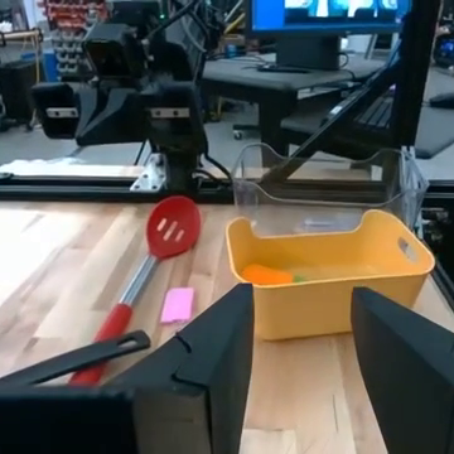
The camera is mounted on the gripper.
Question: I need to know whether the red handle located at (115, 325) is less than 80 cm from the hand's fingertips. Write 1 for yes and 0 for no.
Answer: 1

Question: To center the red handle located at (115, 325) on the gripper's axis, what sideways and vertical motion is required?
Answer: left by 18.3 cm, then down by 20.6 cm

